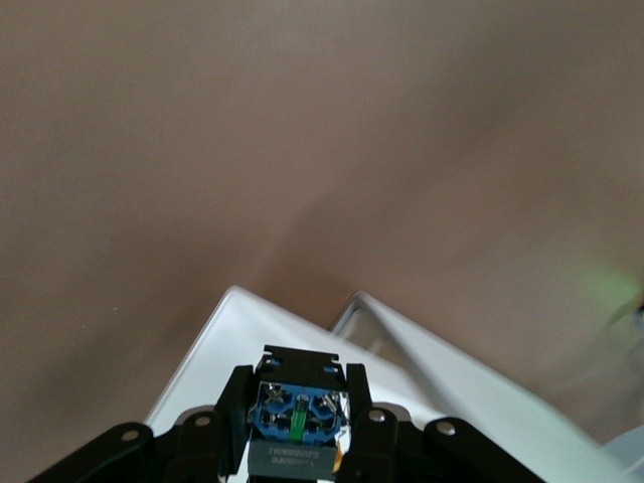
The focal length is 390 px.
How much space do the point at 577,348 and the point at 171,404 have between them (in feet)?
1.806

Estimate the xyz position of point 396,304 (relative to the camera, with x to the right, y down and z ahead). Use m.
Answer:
(0.085, 0.072, 0.459)

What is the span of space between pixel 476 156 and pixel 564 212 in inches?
5.96

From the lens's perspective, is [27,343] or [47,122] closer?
[47,122]

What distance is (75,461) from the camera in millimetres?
97

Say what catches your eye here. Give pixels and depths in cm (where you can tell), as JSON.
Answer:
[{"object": "white drawer", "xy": [443, 367]}, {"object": "button", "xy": [299, 424], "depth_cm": 13.9}]

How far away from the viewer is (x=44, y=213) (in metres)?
0.348

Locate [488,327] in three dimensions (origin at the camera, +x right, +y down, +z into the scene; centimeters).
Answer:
(21.2, 10.9, 50.1)

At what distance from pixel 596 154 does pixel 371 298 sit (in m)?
0.325

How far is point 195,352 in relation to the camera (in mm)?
254

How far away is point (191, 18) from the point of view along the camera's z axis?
331 millimetres

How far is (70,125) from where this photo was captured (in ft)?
1.093

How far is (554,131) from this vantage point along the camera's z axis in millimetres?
444

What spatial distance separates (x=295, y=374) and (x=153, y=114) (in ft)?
0.967

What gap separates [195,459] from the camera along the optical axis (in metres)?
0.091

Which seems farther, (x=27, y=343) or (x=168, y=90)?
(x=27, y=343)

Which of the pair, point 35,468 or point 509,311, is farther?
point 509,311

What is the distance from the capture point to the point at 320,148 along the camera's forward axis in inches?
15.27
